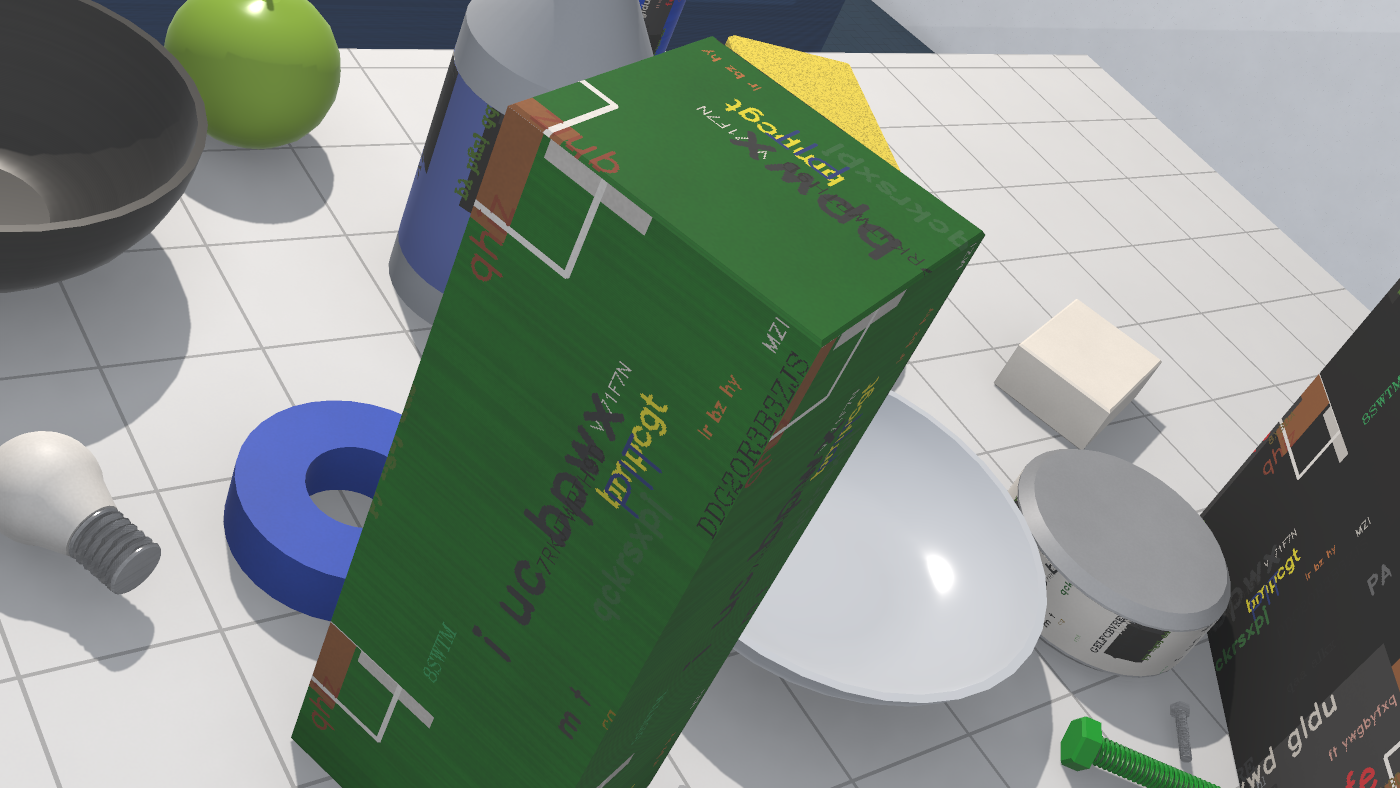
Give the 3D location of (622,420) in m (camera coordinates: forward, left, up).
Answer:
(0.291, 0.015, -0.005)

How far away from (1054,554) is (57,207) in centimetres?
35.4

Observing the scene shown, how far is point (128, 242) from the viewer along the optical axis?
1.513 feet

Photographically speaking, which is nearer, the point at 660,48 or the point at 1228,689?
the point at 1228,689

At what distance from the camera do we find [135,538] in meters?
0.402

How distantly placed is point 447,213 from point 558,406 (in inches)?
9.14

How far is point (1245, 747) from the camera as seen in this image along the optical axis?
525 millimetres

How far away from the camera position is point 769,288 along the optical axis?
26.4cm

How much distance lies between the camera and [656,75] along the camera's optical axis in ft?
1.001

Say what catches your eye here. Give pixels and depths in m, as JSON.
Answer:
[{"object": "bulb", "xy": [70, 509], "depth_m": 0.397}, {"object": "box", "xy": [620, 425], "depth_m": 0.291}]

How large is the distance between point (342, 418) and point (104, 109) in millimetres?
152

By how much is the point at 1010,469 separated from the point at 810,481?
294 mm

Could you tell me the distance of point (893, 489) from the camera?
552 mm

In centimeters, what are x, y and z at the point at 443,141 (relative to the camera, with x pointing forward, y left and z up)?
(50.7, 8.5, 8.4)

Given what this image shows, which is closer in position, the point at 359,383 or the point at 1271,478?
the point at 359,383

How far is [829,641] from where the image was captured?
49.3cm

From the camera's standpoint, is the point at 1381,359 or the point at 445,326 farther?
the point at 1381,359

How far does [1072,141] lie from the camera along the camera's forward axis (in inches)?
33.74
